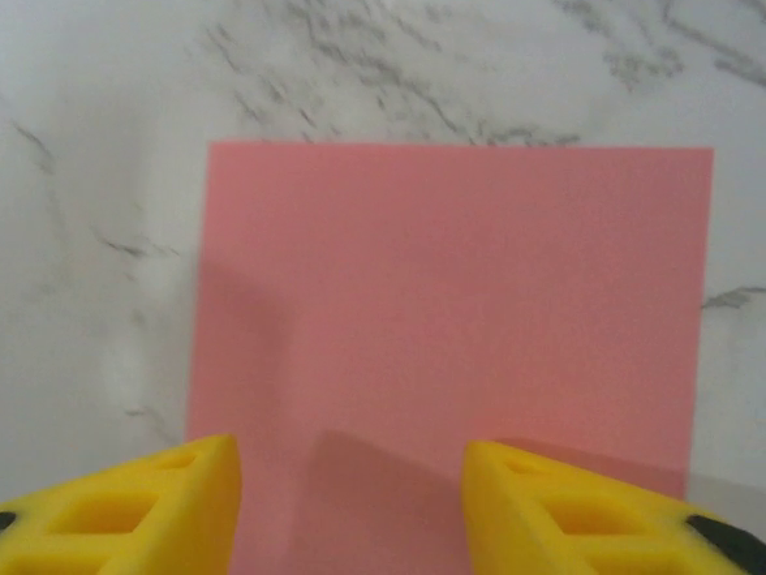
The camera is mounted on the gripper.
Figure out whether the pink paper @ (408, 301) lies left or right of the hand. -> Right
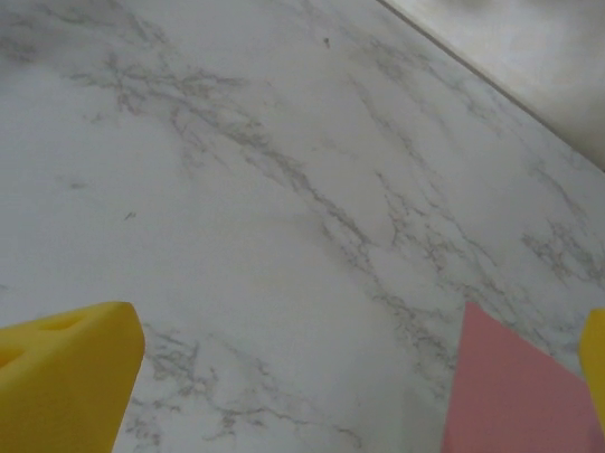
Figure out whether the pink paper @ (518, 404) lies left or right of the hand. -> Right
